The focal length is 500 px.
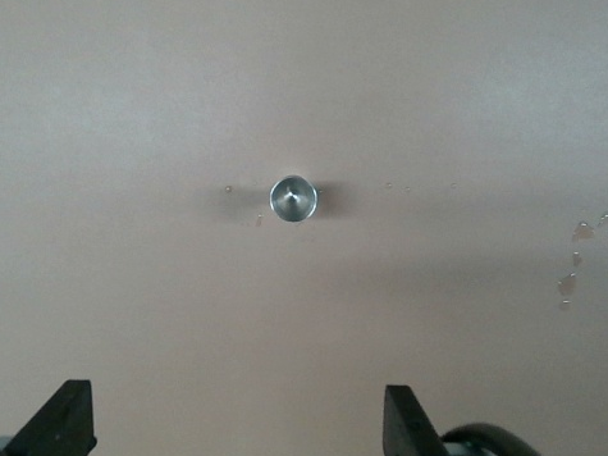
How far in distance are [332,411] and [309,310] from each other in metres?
0.146

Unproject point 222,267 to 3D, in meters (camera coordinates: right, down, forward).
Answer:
(-0.107, 0.051, 0.641)

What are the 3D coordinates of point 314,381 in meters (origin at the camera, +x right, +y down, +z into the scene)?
(0.013, 0.205, 0.669)

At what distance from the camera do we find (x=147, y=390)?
0.664 metres

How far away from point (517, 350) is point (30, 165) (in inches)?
26.74

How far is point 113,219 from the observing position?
2.055 ft

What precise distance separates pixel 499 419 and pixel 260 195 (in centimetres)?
44.0

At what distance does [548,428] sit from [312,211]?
17.13 inches

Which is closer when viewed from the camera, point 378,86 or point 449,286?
point 378,86

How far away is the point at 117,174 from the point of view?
0.618m

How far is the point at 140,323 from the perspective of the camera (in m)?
0.649

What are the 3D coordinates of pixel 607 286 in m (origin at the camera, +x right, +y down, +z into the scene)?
(0.388, 0.075, 0.662)

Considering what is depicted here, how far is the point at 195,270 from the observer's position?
0.640m

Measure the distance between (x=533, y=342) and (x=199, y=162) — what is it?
0.494 meters

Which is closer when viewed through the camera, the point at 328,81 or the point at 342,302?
the point at 328,81

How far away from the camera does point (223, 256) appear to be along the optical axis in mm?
638

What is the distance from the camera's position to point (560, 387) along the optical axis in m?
0.681

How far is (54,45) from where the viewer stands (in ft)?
1.936

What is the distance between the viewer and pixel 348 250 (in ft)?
2.110

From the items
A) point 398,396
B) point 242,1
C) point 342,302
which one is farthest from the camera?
point 342,302

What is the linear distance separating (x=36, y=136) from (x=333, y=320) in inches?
17.73

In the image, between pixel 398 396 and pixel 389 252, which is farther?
pixel 389 252

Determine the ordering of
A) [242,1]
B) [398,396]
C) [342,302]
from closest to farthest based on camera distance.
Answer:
1. [398,396]
2. [242,1]
3. [342,302]
